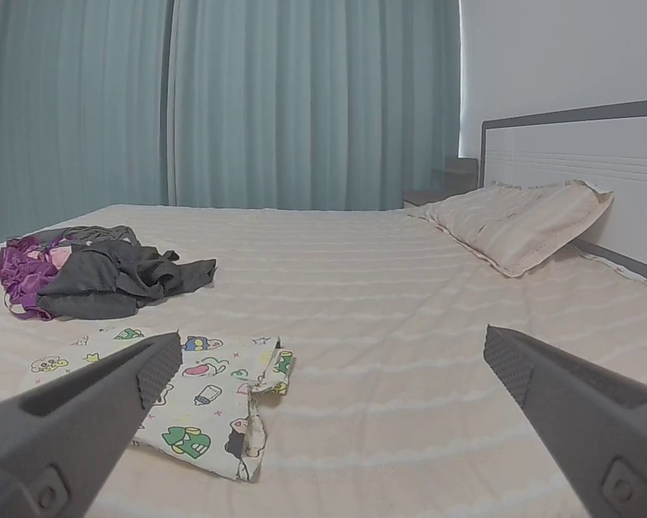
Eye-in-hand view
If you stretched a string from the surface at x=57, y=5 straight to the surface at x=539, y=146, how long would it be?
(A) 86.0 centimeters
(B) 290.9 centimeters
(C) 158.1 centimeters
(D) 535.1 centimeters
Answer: B
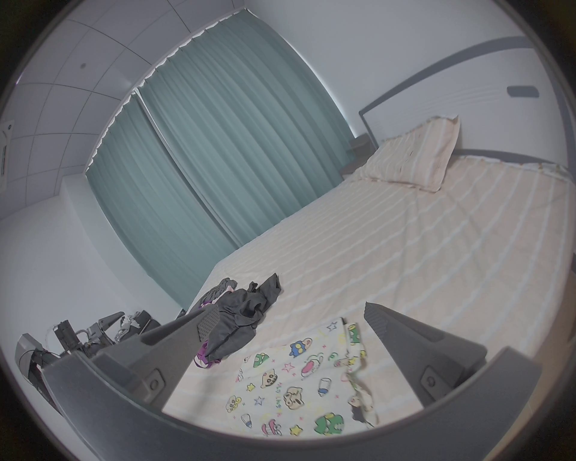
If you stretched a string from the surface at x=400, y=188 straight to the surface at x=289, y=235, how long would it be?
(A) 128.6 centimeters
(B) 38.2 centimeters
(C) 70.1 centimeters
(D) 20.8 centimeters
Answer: C
